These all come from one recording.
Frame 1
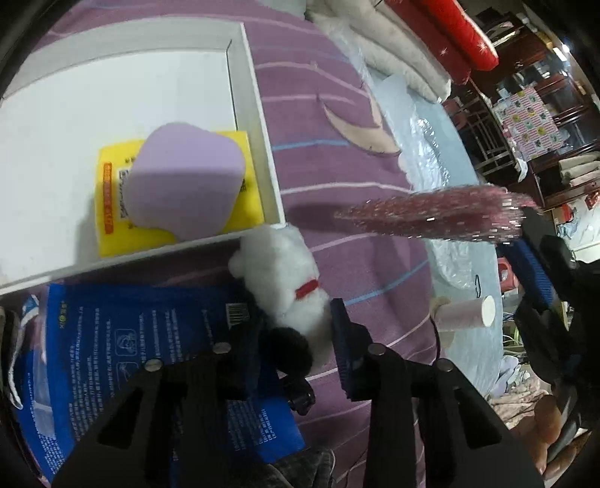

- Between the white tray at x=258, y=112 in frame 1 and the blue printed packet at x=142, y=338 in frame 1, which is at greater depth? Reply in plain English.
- The white tray.
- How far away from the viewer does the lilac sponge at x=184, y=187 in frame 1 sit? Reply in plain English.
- Roughly 100 mm from the viewpoint.
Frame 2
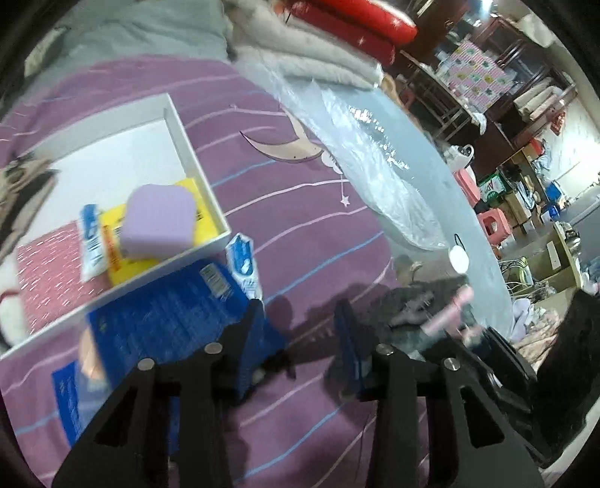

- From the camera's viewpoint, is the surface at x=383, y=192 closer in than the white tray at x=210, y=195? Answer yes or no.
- No.
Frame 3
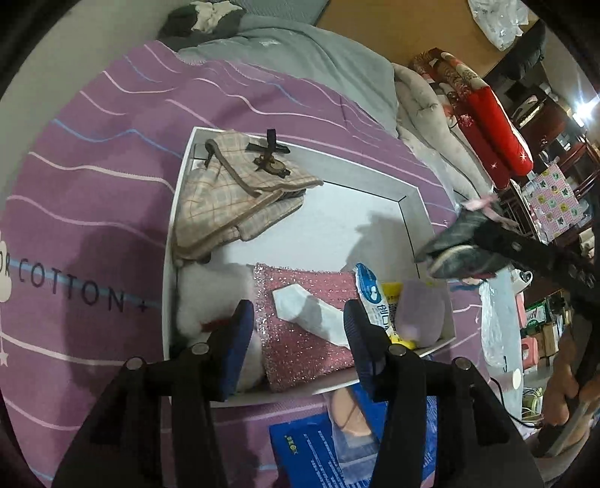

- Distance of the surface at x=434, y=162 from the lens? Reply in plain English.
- Estimated at 420 mm.
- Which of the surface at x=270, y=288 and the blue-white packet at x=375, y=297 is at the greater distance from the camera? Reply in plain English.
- The more distant is the blue-white packet at x=375, y=297.
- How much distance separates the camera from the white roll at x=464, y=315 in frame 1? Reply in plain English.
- 271 mm or so.
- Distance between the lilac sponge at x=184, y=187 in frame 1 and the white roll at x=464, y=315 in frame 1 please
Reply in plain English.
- They're about 377 mm apart.
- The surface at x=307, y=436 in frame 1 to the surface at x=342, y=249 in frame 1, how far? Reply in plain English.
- Roughly 143 mm.
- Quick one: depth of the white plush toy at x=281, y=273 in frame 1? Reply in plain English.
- Close to 106 mm.
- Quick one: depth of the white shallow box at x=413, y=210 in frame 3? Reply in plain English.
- Looks like 266 mm.
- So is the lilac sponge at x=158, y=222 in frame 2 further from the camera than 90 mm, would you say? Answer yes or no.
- Yes.
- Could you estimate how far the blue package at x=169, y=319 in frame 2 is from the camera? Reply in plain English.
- The depth is 137 mm.
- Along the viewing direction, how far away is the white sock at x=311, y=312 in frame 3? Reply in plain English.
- Its depth is about 146 mm.
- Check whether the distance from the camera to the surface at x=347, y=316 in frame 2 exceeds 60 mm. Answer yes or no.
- Yes.
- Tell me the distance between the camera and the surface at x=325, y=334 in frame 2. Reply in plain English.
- 184 mm or so.
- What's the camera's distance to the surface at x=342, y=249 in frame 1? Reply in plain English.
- Depth: 161 mm.
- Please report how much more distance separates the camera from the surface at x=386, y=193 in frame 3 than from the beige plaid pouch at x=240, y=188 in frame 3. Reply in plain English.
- Around 128 mm, I think.
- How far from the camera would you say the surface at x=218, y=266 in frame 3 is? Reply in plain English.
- 134 mm or so.
